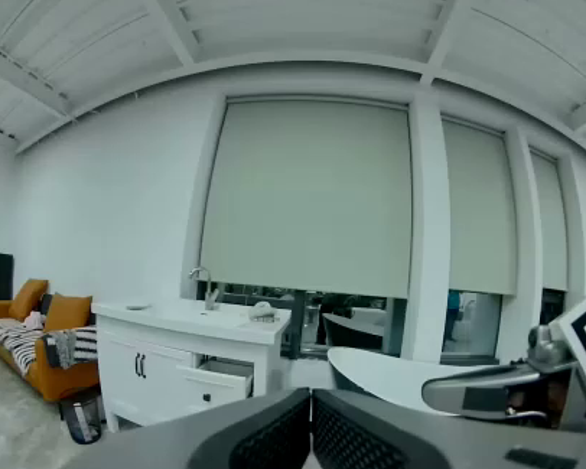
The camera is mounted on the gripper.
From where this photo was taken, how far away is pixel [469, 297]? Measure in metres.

Approx. 1.554 m

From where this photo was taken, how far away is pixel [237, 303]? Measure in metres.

Approx. 1.591 m

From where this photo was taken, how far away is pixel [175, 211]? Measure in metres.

Approx. 1.533 m

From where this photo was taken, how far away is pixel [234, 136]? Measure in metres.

Approx. 1.843 m

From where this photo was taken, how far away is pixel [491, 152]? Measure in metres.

Approx. 1.575 m

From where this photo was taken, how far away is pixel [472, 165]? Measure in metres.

Approx. 1.559 m

